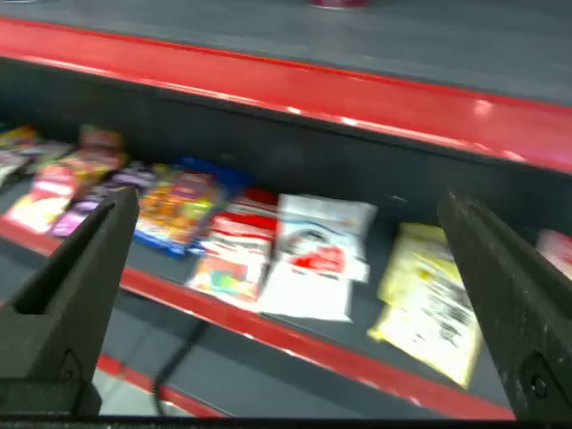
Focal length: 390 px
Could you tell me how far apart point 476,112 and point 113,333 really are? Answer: It comes to 1029 millimetres.
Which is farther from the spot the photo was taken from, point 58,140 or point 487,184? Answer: Point 58,140 sits farther back.
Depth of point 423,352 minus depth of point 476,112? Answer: 282 millimetres farther.
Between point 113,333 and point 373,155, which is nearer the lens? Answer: Point 373,155 sits closer.
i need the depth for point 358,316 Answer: It's 630 millimetres away.
